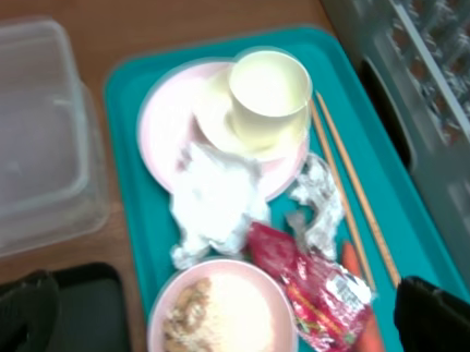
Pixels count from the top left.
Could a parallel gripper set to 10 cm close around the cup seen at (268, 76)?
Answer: yes
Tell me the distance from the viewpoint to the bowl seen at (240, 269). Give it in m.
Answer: about 0.315 m
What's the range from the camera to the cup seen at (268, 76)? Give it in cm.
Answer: about 35.7 cm
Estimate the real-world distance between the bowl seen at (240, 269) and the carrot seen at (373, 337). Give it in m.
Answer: about 0.131 m
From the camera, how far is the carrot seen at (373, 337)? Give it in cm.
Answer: about 31.0 cm
